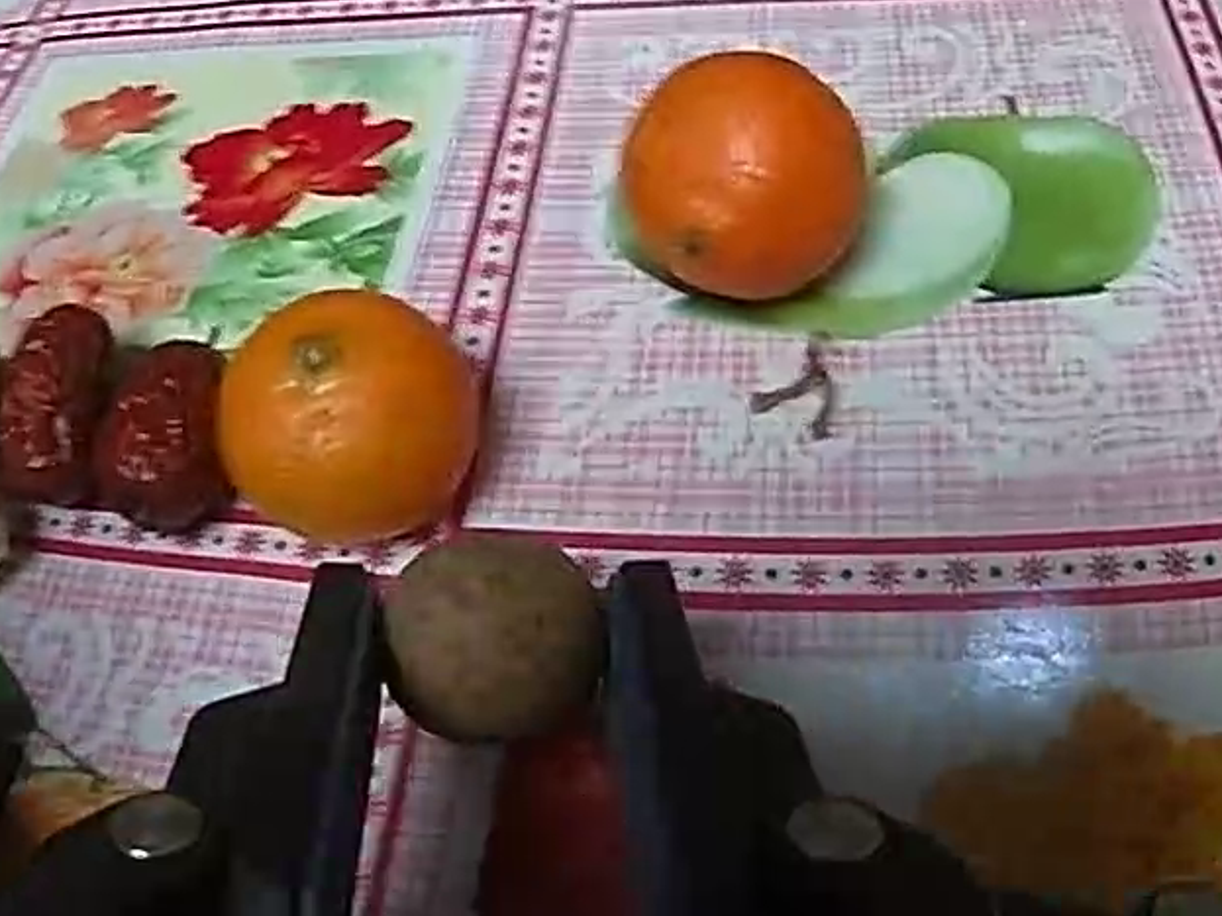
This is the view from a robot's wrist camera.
1. If the orange at (742,187) and the round brown fruit at (491,620) swapped places, which one would move leftward in the picture, the orange at (742,187) or the round brown fruit at (491,620)?
The orange
2. If the round brown fruit at (491,620) is tapped gently on its right side as the camera sees it, so it shifts a bit, are the orange at (742,187) and the round brown fruit at (491,620) closer together or further apart afterwards?
Further apart
